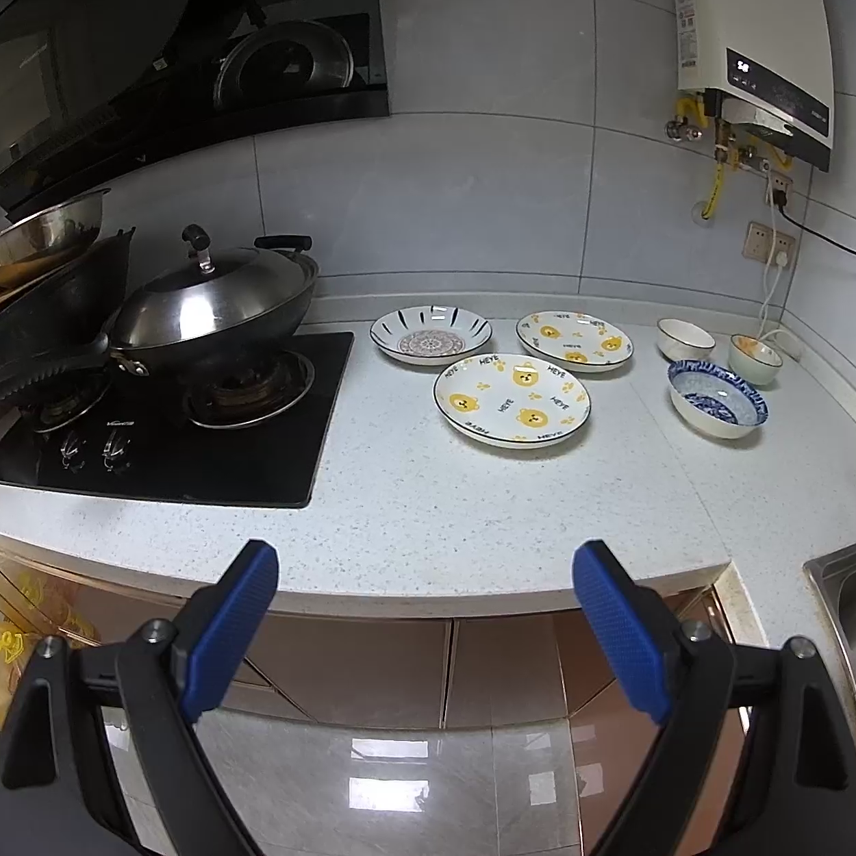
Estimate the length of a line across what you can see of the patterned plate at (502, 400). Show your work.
True size ~ 20.1 cm
Opposite edges: (435, 401), (589, 401)
Size in the image = 589 - 435 = 154 px
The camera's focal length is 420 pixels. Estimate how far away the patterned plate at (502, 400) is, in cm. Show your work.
Depth = focal length * true size / size in the image = 420 * 20.1 / 154 = 54.8 cm
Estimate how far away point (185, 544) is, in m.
0.366
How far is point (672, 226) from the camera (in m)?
0.653
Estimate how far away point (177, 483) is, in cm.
42.7
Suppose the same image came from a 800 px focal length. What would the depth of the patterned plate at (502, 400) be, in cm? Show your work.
Depth = focal length * true size / size in the image = 800 * 20.1 / 154 = 104.4 cm
